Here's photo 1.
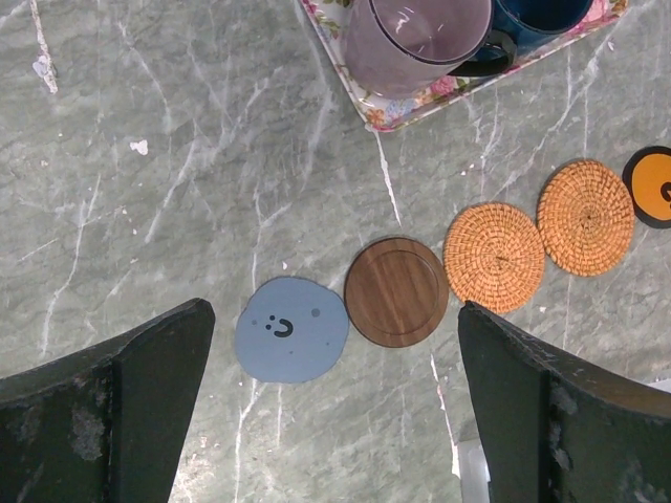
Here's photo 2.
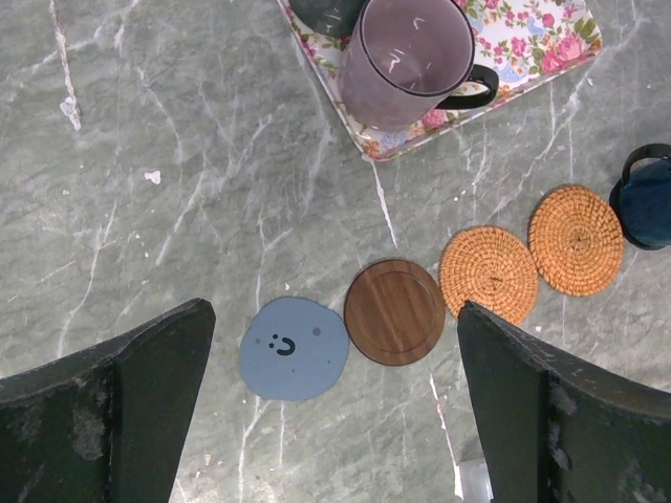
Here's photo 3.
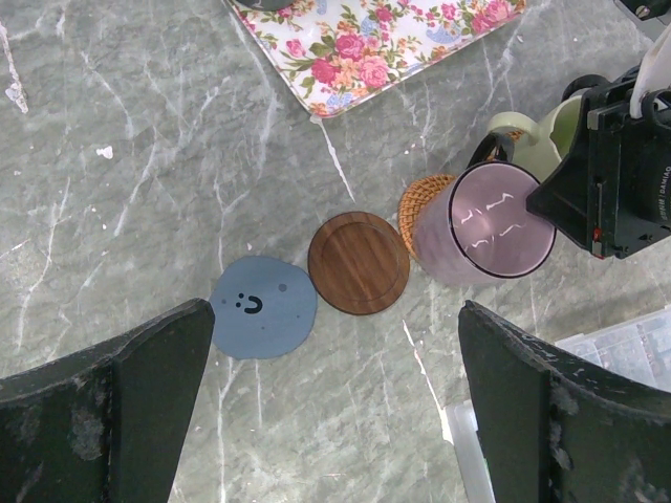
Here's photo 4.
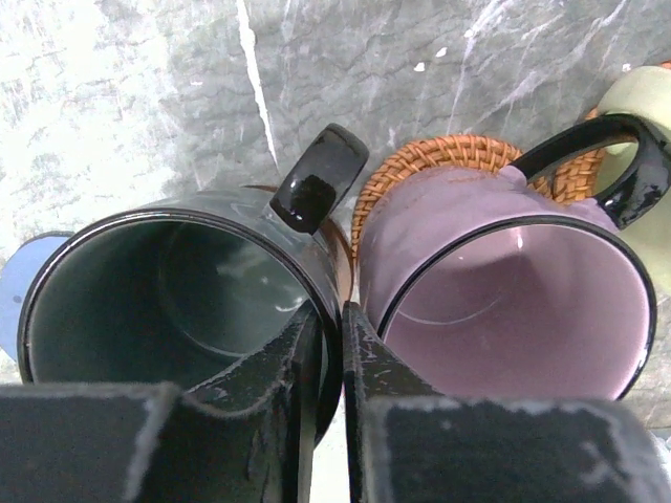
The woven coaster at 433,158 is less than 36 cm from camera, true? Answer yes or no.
yes
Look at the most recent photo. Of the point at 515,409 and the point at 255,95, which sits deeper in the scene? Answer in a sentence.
Of the point at 515,409 and the point at 255,95, the more distant from the viewpoint is the point at 255,95.
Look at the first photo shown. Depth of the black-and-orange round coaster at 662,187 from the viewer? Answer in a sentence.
Seen from the camera, the black-and-orange round coaster at 662,187 lies at a depth of 43.8 cm.
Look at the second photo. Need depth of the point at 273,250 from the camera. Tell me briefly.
The point at 273,250 is at a depth of 37.5 cm.
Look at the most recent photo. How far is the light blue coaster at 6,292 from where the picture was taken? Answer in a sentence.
The light blue coaster at 6,292 appears at a camera distance of 22.2 cm.
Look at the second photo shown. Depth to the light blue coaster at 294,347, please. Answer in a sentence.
Along the camera's viewing axis, the light blue coaster at 294,347 is 36.8 cm out.
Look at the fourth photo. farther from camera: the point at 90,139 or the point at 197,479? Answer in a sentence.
Checking the point at 90,139 against the point at 197,479, the farther from the camera turns out to be the point at 90,139.
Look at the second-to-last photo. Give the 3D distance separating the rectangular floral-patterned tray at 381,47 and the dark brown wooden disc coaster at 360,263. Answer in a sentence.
distance from the rectangular floral-patterned tray at 381,47 to the dark brown wooden disc coaster at 360,263 is roughly 22.0 cm
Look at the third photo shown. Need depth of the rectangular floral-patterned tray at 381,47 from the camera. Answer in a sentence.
Looking through the camera, the rectangular floral-patterned tray at 381,47 is about 44.5 cm away.
